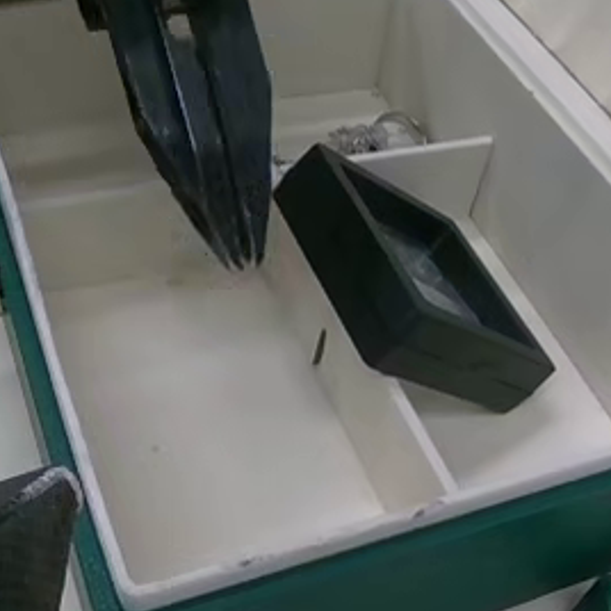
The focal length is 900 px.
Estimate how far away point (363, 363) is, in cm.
23.8
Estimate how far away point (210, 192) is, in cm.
20.8
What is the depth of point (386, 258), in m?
0.223
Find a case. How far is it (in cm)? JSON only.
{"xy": [413, 297], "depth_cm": 21.8}
